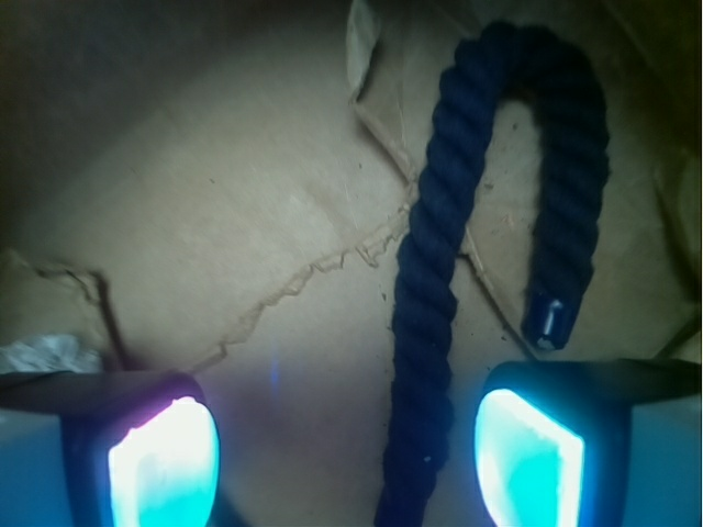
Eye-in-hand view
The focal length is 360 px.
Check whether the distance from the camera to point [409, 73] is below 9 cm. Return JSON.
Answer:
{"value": false}
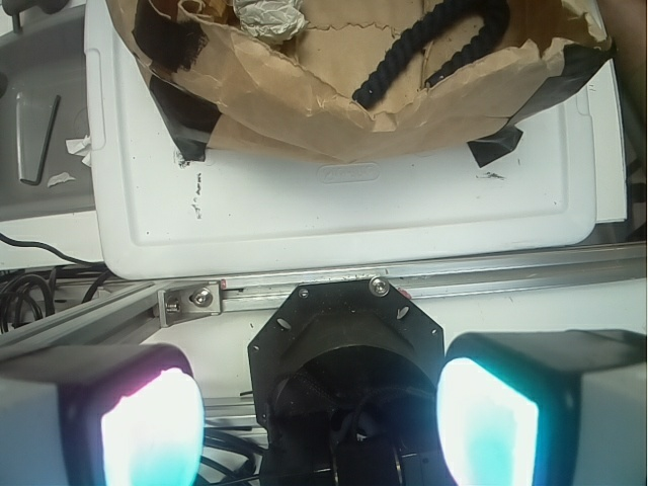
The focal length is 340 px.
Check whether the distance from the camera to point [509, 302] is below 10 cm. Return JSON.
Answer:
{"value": false}
